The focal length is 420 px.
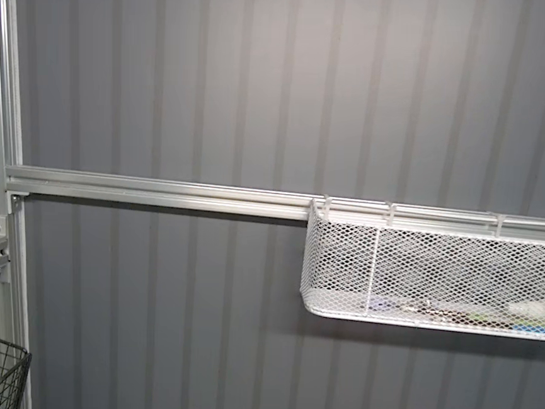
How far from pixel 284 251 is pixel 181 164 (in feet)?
0.61

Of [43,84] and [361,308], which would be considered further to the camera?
[43,84]

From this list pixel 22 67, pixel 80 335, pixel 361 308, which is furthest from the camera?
pixel 80 335

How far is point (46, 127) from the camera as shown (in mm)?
579

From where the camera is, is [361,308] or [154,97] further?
[154,97]

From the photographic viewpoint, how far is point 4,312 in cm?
57.4

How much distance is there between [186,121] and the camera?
58.6cm

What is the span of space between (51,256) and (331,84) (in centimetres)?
45.4

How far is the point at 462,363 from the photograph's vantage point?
638 mm

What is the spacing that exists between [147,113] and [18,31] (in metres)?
0.19

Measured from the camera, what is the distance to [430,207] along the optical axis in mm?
607

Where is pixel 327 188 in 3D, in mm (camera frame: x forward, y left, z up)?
(601, -73, 16)

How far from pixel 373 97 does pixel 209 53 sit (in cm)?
22.2

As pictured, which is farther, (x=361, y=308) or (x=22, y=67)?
(x=22, y=67)

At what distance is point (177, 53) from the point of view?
1.890 ft

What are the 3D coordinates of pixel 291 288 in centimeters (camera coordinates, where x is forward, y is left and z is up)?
(61.5, -2.5, -11.7)

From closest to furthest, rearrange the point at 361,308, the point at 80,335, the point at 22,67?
the point at 361,308, the point at 22,67, the point at 80,335

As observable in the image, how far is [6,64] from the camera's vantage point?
0.56m

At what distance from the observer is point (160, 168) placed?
59.0 cm

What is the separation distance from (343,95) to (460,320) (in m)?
0.30

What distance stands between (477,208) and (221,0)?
1.402ft

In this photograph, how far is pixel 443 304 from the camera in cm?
52.1

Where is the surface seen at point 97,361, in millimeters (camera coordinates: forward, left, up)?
(617, 274, -229)
